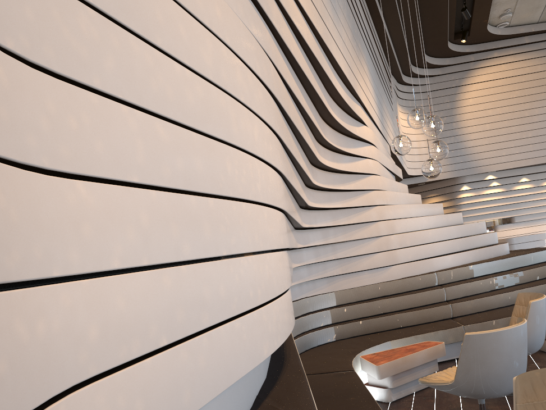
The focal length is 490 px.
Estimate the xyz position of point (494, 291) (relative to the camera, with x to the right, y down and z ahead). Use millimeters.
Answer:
(2775, 1077, 6131)

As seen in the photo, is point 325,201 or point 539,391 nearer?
point 539,391

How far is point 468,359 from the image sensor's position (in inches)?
120

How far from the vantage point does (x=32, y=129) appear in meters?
0.81

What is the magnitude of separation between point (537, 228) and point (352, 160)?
11207mm

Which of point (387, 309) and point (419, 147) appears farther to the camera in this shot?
point (419, 147)

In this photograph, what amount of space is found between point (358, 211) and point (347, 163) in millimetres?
612

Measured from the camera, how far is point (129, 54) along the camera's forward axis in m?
1.15

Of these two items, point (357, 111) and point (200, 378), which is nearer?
point (200, 378)

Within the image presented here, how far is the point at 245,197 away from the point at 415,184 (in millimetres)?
12652

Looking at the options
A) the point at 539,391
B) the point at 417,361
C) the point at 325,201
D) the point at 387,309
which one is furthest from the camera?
the point at 387,309

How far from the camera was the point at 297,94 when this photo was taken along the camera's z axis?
314 cm

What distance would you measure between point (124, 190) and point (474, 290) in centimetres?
579

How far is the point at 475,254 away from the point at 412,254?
1.21m

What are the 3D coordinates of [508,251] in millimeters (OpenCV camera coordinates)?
(3433, 687, 7219)

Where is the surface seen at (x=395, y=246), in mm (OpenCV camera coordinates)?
(1468, 495, 5905)

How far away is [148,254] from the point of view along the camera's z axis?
1.07m

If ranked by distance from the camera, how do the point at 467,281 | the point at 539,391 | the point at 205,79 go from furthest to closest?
the point at 467,281 → the point at 539,391 → the point at 205,79

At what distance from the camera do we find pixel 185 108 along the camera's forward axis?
1369 mm

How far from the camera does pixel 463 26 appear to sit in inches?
487

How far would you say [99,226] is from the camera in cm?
93

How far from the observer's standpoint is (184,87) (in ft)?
4.55

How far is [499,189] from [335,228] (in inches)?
396
